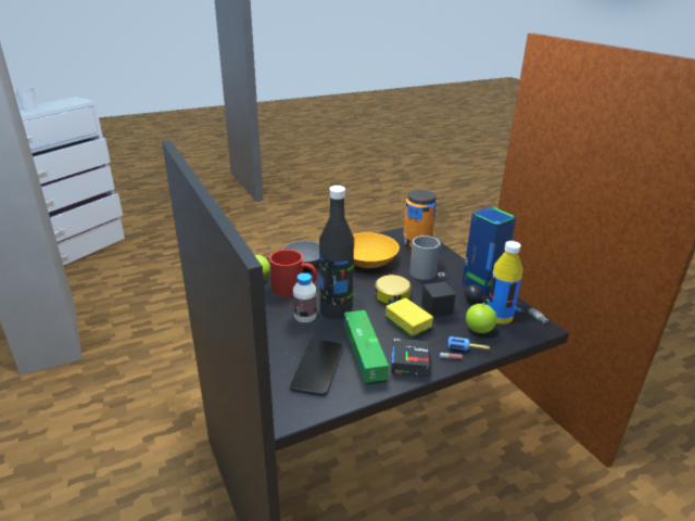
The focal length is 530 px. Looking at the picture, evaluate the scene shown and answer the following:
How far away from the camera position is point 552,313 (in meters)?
1.675

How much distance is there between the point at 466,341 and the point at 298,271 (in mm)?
421

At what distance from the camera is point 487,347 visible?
3.632 ft

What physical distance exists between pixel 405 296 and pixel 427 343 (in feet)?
0.613

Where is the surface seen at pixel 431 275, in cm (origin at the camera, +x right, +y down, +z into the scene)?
(21.5, 3.8, 136.2)

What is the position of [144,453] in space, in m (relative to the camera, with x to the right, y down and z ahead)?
(-0.617, 0.588, 1.620)

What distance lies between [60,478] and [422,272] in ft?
3.938

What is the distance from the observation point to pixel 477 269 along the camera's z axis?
4.256 ft

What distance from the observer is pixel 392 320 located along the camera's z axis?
3.926ft

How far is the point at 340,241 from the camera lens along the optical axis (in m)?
1.115

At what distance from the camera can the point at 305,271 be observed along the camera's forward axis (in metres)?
1.387

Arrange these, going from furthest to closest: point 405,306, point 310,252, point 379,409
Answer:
1. point 310,252
2. point 405,306
3. point 379,409

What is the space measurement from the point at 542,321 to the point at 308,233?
186.0cm

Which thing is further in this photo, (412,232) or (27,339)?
(27,339)

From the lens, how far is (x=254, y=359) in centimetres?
80.1

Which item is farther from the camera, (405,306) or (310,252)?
(310,252)

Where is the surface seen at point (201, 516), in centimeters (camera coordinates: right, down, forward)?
(-39.6, 69.4, 144.2)

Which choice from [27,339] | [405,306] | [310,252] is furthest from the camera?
[27,339]

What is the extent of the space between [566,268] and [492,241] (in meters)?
0.477

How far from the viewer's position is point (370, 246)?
1.484 meters

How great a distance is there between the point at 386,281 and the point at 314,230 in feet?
5.622

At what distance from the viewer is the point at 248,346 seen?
0.824 metres
